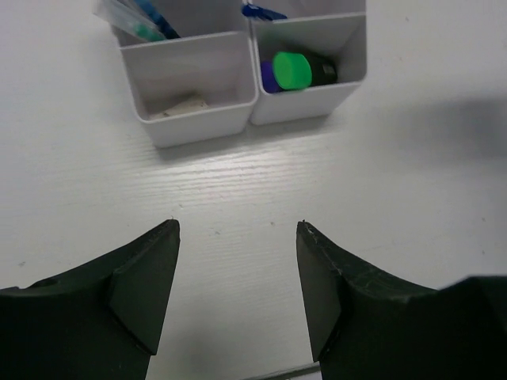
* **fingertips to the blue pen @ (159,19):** 0.181 meters
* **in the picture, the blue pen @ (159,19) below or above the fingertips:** above
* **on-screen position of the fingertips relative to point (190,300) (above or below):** above
